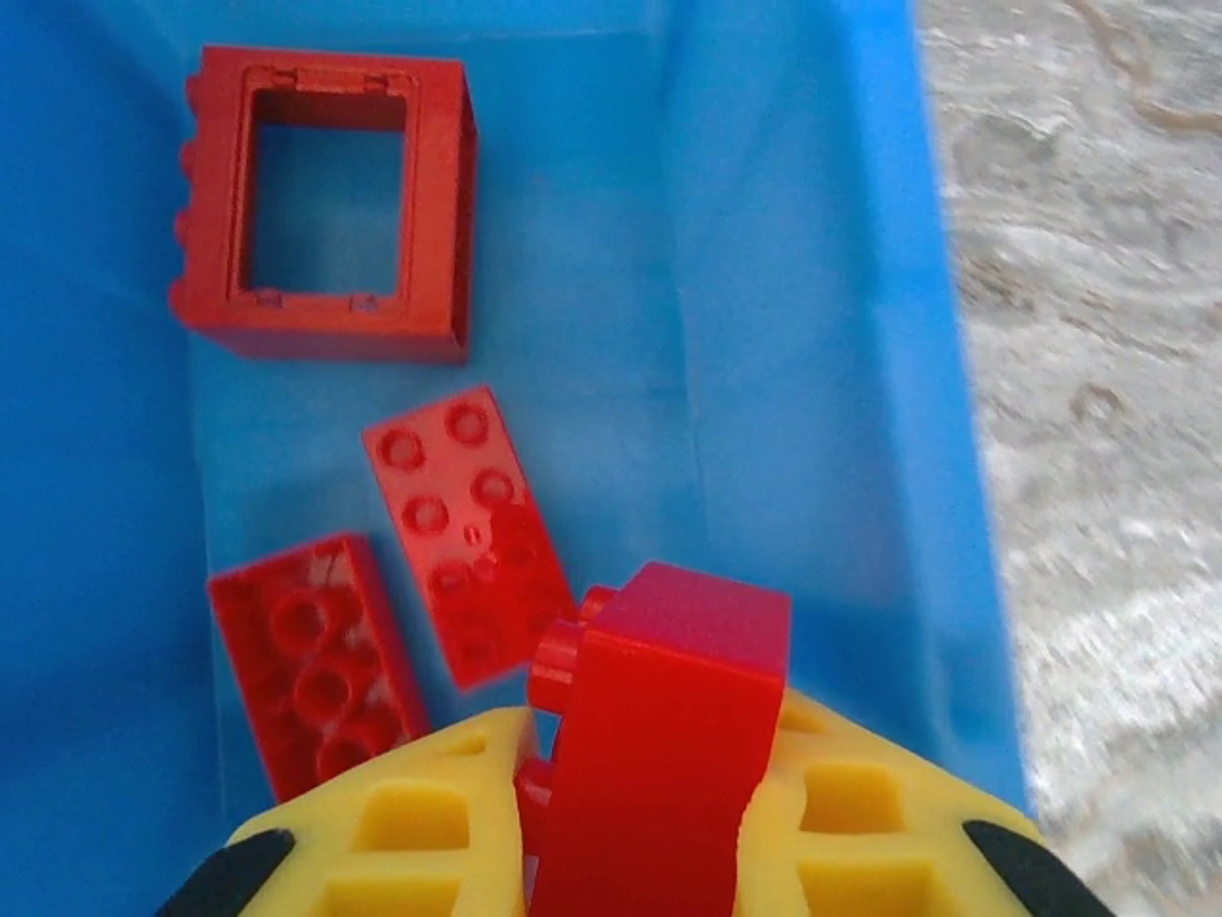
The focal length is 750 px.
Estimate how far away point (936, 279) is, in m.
0.09
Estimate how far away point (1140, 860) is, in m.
0.20
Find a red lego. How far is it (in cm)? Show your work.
Pixel: (459, 526)
Edge pixels: (408, 563), (538, 513)
Apparent size = sqrt((538 - 408)^2 + (563 - 513)^2) = 139 px
Physical size ≈ 3.1 cm
Distance = focal length * physical size / apparent size = 750 * 3.1 / 139 = 16.7 cm
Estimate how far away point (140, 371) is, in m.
0.16
